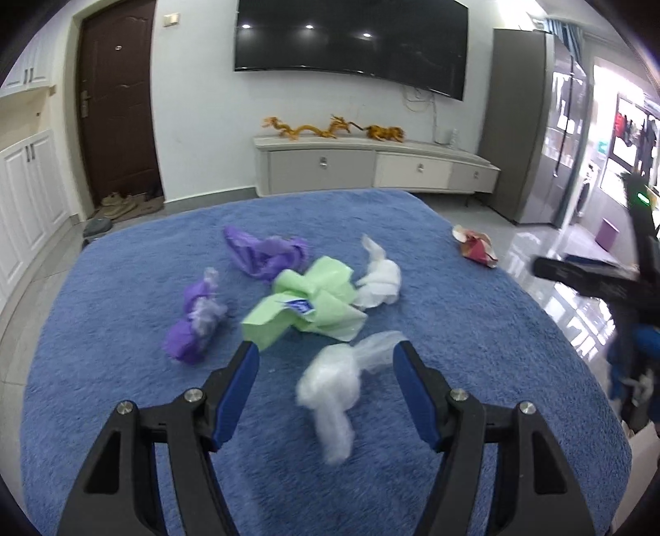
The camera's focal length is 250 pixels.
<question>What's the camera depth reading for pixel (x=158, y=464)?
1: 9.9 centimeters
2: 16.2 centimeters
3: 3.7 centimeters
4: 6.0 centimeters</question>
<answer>1: 9.9 centimeters</answer>
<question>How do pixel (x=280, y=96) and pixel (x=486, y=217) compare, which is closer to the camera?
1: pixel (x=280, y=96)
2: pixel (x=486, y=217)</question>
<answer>1: pixel (x=280, y=96)</answer>
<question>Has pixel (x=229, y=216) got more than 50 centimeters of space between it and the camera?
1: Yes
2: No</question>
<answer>2: No</answer>
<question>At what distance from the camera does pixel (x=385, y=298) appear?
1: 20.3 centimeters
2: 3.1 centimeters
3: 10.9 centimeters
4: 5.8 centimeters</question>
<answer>1: 20.3 centimeters</answer>
